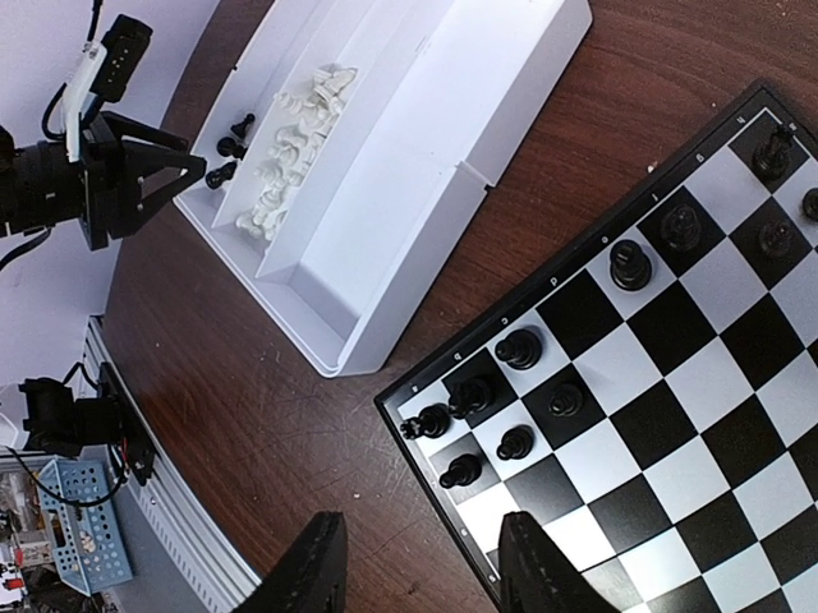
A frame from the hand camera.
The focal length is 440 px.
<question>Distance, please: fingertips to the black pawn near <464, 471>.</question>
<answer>12.4 centimetres.</answer>
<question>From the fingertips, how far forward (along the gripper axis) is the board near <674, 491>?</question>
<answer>5.1 centimetres.</answer>
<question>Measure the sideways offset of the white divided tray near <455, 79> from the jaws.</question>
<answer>Right 2.3 centimetres.</answer>
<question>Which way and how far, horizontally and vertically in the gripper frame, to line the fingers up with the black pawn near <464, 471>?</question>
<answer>Right 2.3 centimetres and down 7.6 centimetres.</answer>
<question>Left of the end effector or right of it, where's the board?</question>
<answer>Right.</answer>
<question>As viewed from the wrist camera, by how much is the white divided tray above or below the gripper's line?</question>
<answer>Up 11.7 centimetres.</answer>
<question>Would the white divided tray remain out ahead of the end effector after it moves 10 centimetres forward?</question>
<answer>Yep.</answer>
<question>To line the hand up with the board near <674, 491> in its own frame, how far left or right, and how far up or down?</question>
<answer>Right 11.6 centimetres and down 5.6 centimetres.</answer>
